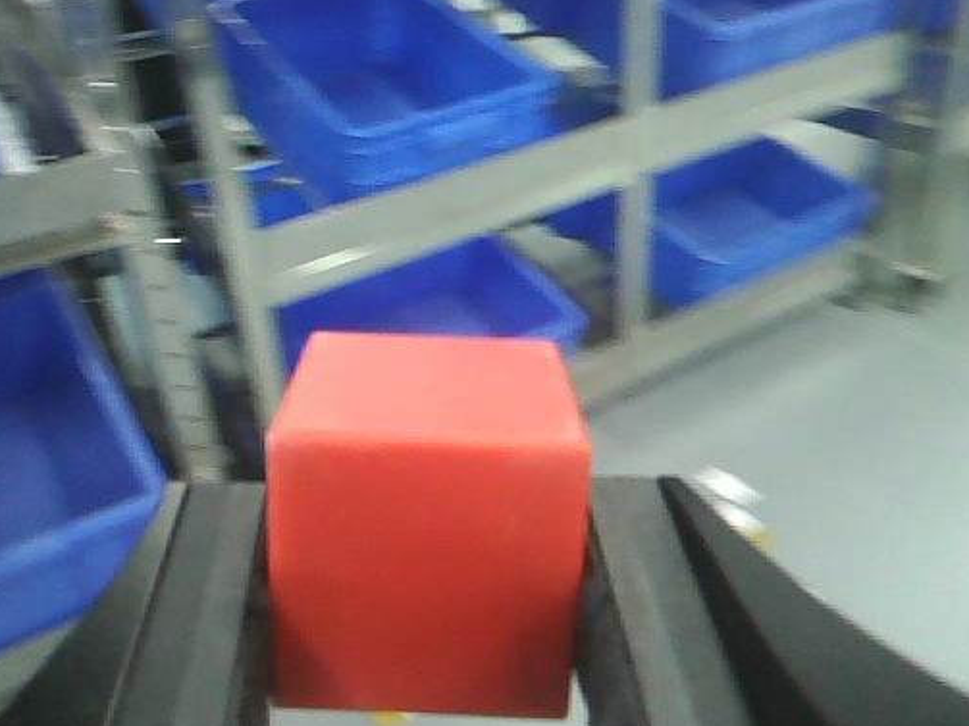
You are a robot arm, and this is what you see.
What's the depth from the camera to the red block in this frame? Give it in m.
About 0.098 metres.
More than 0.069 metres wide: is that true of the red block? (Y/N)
N.
